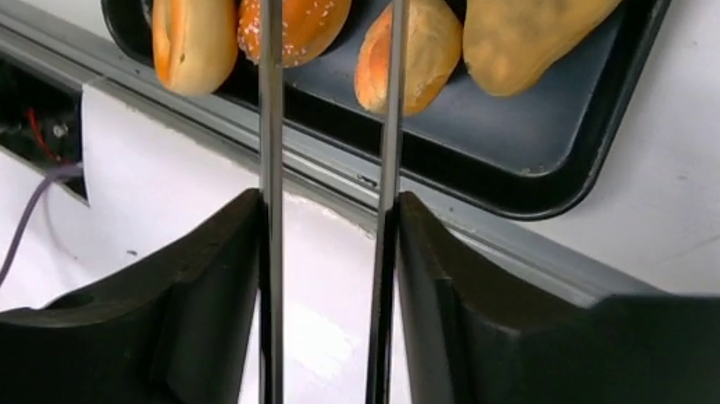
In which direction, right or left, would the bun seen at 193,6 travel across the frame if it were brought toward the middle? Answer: right
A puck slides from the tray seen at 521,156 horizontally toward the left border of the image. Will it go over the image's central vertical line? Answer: yes
